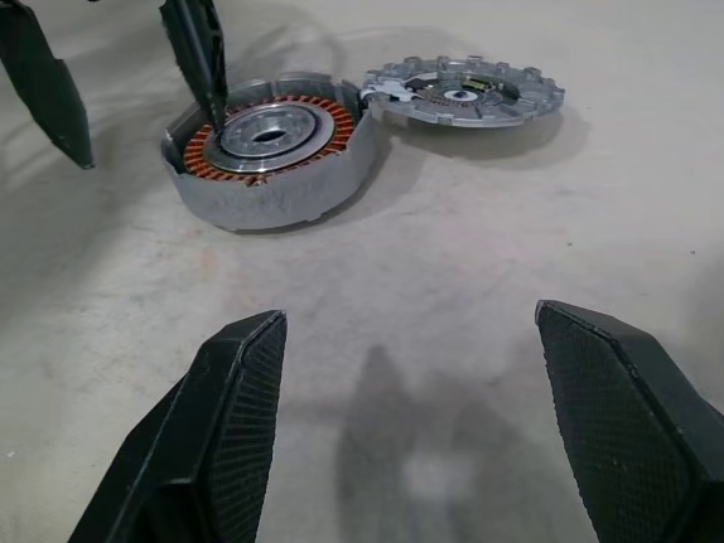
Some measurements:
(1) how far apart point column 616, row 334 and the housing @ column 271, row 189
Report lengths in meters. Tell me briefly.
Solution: Around 0.109 meters, point to point.
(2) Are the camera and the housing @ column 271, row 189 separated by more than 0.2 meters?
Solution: No.
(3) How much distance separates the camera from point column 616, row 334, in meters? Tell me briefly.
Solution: Estimated at 0.072 meters.
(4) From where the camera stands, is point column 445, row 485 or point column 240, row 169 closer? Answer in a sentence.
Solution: Point column 445, row 485 sits closer.
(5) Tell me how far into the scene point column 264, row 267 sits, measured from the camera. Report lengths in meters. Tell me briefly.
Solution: Roughly 0.158 meters from the viewpoint.
